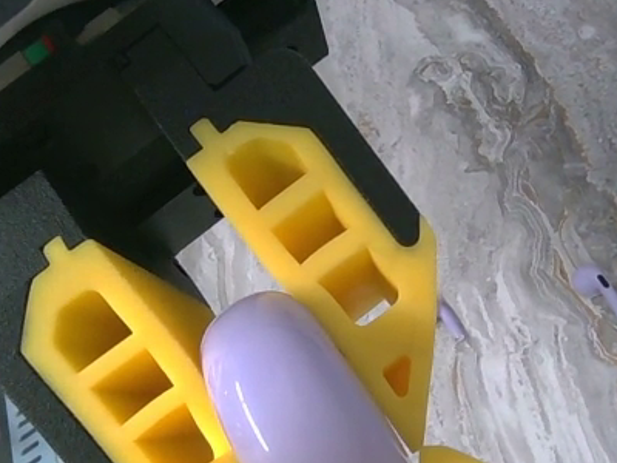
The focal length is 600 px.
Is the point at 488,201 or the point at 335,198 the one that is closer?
the point at 335,198

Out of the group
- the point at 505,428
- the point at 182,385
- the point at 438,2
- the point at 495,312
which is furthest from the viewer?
the point at 438,2

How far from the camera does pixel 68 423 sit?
0.102m

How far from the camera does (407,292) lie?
99mm

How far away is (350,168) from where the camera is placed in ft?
0.347

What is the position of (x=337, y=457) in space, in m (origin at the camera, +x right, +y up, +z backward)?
(0.004, -0.029, -0.076)

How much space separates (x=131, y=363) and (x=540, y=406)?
0.828 feet

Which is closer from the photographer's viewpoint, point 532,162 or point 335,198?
point 335,198

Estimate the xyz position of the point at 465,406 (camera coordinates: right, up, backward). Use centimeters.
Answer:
(8.3, -9.3, -31.3)

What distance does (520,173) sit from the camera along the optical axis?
13.90 inches

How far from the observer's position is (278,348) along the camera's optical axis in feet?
0.265

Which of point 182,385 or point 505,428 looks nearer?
point 182,385

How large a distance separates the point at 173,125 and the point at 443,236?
27.2cm

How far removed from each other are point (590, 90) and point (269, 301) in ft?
1.092

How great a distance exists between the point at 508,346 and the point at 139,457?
0.257m

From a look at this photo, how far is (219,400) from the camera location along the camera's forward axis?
8.2cm

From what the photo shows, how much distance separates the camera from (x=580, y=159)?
33.9cm

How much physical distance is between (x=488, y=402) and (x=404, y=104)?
0.207 metres

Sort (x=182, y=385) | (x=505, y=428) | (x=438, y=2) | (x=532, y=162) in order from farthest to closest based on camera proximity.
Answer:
(x=438, y=2) > (x=532, y=162) > (x=505, y=428) > (x=182, y=385)

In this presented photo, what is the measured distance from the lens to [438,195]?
1.222 feet

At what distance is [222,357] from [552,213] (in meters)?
0.294

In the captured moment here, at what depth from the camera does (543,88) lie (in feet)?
1.212

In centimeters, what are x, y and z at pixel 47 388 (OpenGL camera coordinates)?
(-4.4, -2.7, -10.3)
